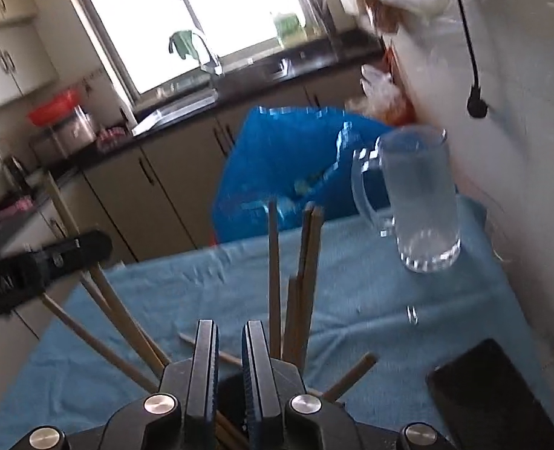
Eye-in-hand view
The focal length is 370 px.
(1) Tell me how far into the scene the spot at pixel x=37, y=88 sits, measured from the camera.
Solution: From the lens, the spot at pixel x=37, y=88 is about 168 centimeters away.
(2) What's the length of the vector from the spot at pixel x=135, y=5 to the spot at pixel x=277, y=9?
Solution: In the real scene, the spot at pixel x=135, y=5 and the spot at pixel x=277, y=9 are separated by 81 centimeters, point to point.
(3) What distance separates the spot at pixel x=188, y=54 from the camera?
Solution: The camera sees the spot at pixel x=188, y=54 at a depth of 162 centimeters.
